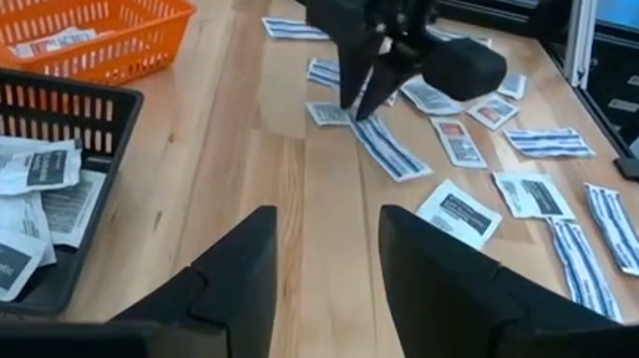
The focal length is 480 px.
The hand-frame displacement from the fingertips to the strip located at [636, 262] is 25.5 centimetres to the right, 15.0 centimetres down and 21.3 centimetres forward.
